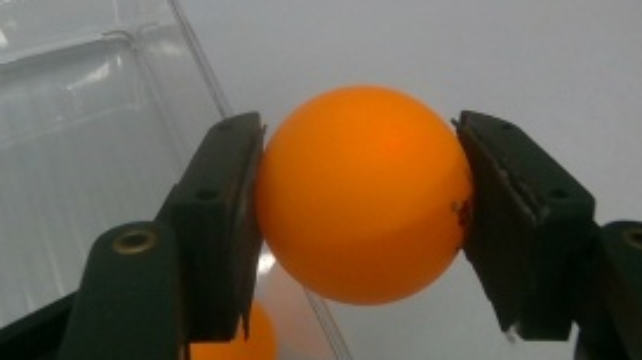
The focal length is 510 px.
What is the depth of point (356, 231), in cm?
8.0
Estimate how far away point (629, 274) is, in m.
0.06
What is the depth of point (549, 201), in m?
0.07
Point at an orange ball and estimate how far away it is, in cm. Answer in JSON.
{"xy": [363, 184], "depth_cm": 8.0}
